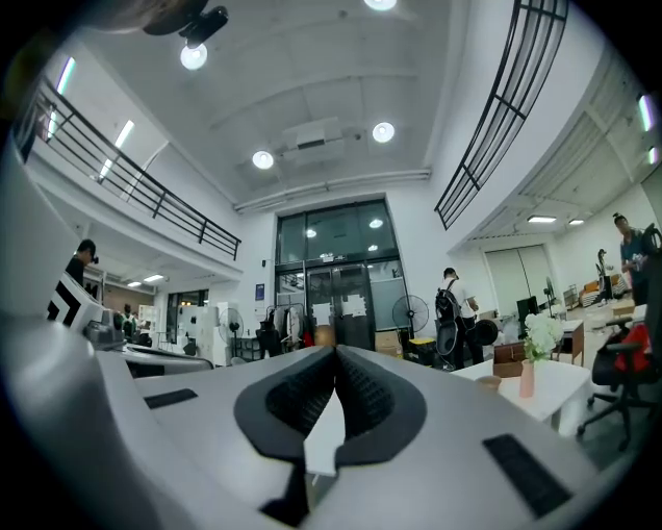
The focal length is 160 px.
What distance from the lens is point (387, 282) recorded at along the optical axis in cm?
400.7

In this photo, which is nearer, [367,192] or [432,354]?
[432,354]

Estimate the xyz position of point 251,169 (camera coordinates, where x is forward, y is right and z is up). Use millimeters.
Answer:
(4428, -2599, 3121)

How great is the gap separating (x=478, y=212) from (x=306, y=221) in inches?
183.20

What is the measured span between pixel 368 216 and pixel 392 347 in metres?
3.78

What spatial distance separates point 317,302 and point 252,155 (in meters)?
4.74

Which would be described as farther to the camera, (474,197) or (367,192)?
(367,192)

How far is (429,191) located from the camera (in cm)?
422.8

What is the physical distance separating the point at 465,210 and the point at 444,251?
1.33 metres

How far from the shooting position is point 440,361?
94.85 inches

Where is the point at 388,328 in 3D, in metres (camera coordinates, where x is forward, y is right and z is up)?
(3.653, 1.447, -1.596)

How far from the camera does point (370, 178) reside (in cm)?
432.3

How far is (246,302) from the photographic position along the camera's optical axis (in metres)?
4.30

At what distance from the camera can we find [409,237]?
395.7 centimetres

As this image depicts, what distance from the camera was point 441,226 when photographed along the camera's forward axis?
382.2 cm

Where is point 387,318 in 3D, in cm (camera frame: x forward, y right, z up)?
(373.7, 143.4, -134.5)

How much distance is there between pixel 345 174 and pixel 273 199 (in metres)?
2.46

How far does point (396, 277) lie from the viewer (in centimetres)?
400.9

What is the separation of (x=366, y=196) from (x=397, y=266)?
2402 mm

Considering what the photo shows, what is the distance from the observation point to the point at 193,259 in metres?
3.17

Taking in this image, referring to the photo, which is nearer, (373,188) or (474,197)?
(474,197)
